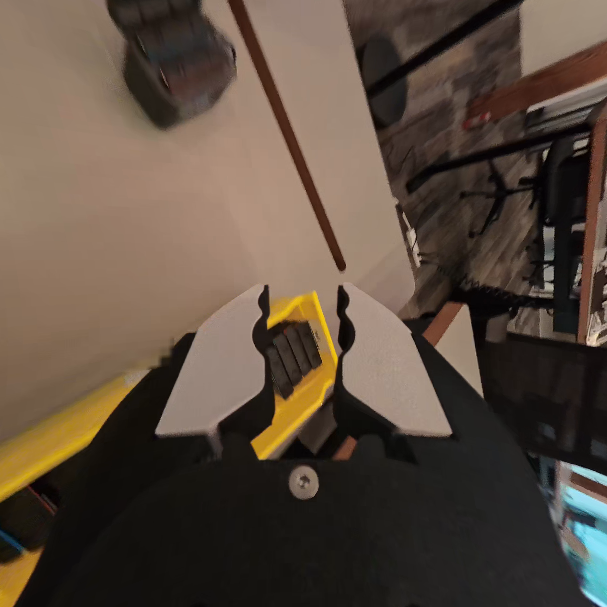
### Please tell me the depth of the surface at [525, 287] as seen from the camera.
363.5 centimeters

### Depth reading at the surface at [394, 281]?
48.6 centimeters

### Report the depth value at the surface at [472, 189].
220.0 centimeters

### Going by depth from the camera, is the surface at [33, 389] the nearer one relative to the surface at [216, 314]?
no

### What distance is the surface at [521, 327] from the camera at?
371.4 centimeters

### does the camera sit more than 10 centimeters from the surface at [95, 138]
yes

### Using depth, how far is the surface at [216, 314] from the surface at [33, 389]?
21.5 centimeters

